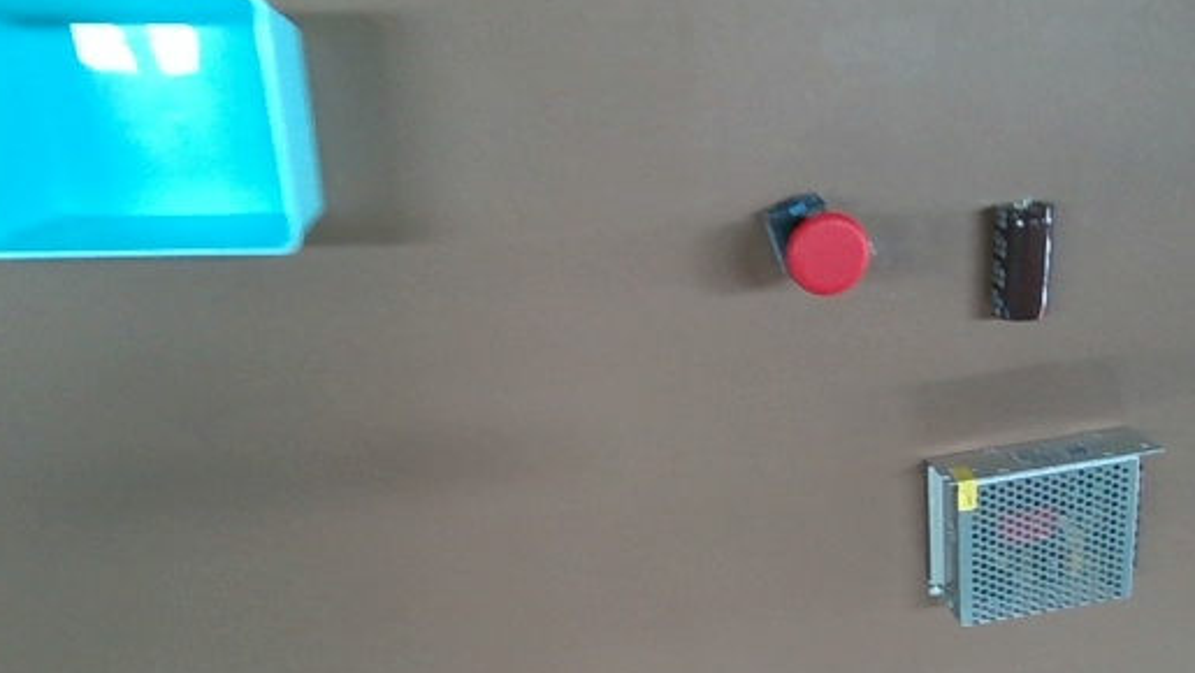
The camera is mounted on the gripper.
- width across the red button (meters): 0.039
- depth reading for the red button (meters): 0.415
